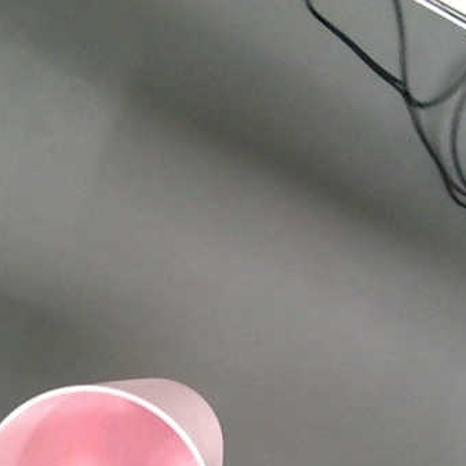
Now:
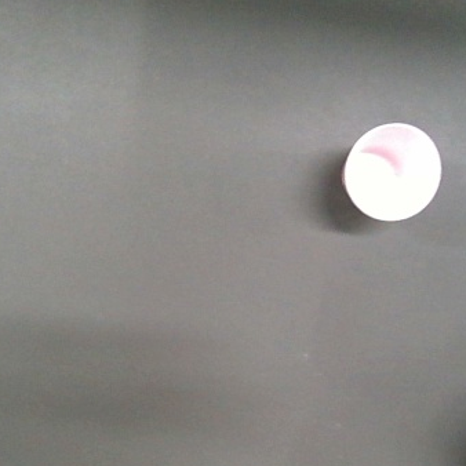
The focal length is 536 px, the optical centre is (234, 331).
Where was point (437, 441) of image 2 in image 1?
out of view
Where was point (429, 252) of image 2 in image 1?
[321, 414]
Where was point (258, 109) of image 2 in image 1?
[202, 234]
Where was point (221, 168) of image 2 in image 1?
[149, 276]
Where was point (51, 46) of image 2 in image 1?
[20, 106]
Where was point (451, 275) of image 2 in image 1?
[335, 440]
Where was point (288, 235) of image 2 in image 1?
[195, 358]
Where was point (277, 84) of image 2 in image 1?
[227, 218]
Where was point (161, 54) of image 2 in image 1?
[126, 152]
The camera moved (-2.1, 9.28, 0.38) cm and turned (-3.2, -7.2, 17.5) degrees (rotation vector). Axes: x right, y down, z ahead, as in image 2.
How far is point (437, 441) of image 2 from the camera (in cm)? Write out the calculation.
Same point in image 1: out of view, so can't triangulate
Estimated depth ≈ 57.6 cm
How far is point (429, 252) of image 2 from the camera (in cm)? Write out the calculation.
Same point in image 1: (321, 414)
Lens distortion: small
With the camera's turn undone = (321, 414) rotated by (3.2, 7.2, -17.5) degrees = (407, 345)
Shift in y = 345 - 252 = 93 px
Pixels from centre = 345 - 331 = 14 px
Depth = (focal length × move down - pixels from centre × move ahead) / shift = (536 × 9.28 - 14 × 0.38) / 93 = (4974.08 - 5.32) / 93 = 4968.76 / 93 = 53.4 cm
